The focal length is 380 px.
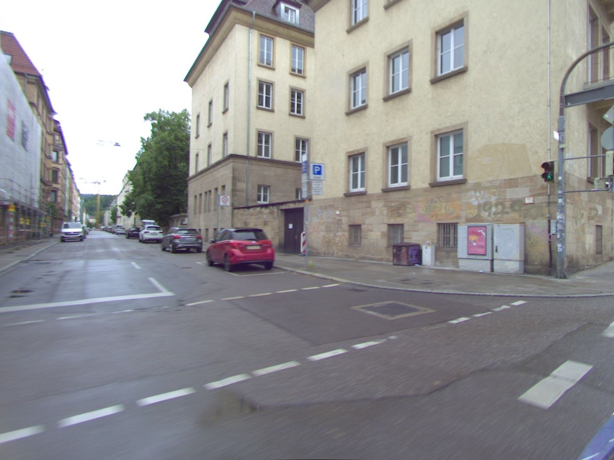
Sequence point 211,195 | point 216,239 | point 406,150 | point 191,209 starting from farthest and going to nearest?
point 191,209
point 211,195
point 406,150
point 216,239

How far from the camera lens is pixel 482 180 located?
12367 millimetres

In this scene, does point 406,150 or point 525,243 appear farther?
point 406,150

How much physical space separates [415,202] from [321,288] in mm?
6979

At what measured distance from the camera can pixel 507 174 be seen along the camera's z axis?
12396 millimetres

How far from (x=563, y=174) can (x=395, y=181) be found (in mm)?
6747

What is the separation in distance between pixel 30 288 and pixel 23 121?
80.5 ft

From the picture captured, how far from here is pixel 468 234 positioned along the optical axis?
12.3 metres

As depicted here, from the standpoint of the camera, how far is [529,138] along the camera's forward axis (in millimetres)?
11182

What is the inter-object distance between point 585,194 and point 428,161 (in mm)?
5076

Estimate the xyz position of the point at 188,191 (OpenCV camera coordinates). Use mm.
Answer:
(-12539, -3964, 40901)

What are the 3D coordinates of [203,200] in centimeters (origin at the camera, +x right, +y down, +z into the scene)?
(-960, -266, 3556)

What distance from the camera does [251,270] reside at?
1288cm

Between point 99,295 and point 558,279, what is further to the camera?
point 558,279

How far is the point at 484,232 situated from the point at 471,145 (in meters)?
2.96

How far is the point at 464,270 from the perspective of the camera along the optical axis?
1153 cm

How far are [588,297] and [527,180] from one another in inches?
178

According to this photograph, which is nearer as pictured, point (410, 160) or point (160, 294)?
point (160, 294)

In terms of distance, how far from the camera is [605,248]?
42.7 ft

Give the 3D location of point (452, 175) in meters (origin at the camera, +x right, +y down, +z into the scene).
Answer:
(5.24, -1.88, 13.50)

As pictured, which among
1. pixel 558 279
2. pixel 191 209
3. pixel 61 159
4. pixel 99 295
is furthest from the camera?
pixel 61 159

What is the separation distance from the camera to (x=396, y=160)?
54.7 feet

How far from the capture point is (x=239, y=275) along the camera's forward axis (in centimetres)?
1183
